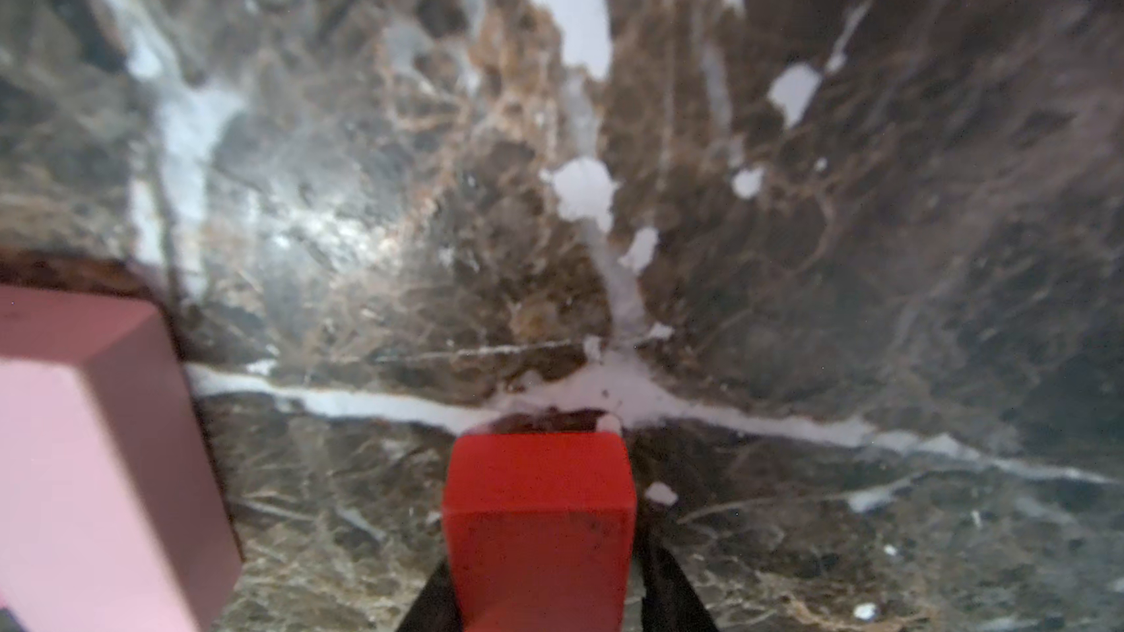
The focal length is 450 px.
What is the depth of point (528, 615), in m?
0.080
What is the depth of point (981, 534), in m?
0.095
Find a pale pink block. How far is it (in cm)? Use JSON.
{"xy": [72, 491], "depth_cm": 6.2}
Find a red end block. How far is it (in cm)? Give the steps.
Location: (539, 494)
Edges: (451, 567), (628, 567)
Span in pixels = 628 - 451 = 177 px
Actual span ~ 3.0 cm
Depth = focal length * actual span / span in pixels = 450 * 3.0 / 177 = 7.6 cm
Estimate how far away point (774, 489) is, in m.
0.087
